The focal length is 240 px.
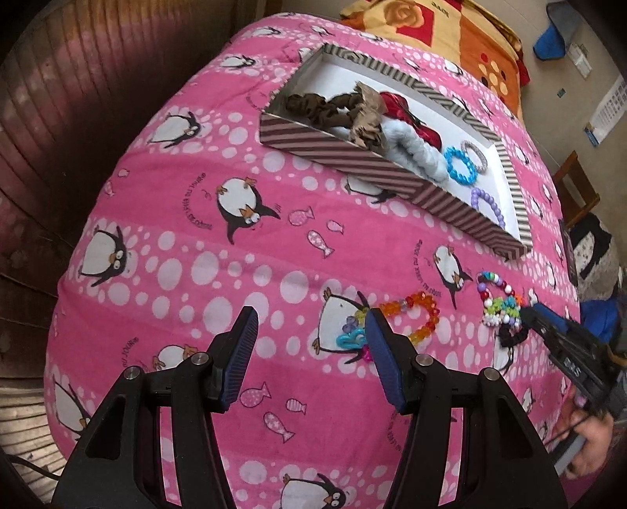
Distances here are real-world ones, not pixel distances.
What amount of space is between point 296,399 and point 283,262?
0.308 feet

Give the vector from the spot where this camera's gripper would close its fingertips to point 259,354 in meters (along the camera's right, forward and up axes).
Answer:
(-0.032, 0.012, -0.028)

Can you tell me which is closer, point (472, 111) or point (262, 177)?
point (262, 177)

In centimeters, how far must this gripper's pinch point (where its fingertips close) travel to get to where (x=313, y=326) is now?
2.8

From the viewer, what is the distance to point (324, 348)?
153mm

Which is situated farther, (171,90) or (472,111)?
(472,111)

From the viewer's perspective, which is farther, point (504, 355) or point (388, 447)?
point (504, 355)

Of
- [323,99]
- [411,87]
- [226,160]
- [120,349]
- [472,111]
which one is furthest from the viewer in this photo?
[472,111]

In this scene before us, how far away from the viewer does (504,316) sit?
188 mm

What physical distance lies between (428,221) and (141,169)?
0.269 m

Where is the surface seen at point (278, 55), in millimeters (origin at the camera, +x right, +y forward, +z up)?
(-44, 248, 280)

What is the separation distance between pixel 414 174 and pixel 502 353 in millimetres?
211

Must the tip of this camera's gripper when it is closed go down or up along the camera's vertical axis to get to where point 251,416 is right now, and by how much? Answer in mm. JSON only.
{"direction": "down", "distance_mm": 67}

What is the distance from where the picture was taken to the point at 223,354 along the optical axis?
0.080 m

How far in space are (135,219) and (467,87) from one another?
62.1cm

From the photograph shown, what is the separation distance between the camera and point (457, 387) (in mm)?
64

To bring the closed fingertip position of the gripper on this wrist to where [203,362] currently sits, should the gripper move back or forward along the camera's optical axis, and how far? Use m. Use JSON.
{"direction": "back", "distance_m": 0.057}

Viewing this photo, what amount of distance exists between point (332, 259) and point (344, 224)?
0.031m

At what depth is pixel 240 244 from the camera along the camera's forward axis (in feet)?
0.533

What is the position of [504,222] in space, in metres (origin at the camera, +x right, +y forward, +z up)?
(0.267, 0.249, 0.047)

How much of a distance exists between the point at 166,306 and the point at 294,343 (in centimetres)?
8.8

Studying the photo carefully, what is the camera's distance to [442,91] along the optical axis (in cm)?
32.0

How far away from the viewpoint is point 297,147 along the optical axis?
7.46 inches

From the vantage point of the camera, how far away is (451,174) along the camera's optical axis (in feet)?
0.795

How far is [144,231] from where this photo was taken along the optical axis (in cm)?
14.8

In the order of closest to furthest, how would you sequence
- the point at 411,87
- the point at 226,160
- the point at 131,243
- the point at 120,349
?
the point at 120,349
the point at 131,243
the point at 226,160
the point at 411,87

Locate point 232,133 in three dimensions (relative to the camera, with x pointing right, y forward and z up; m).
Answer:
(-0.070, 0.192, 0.112)
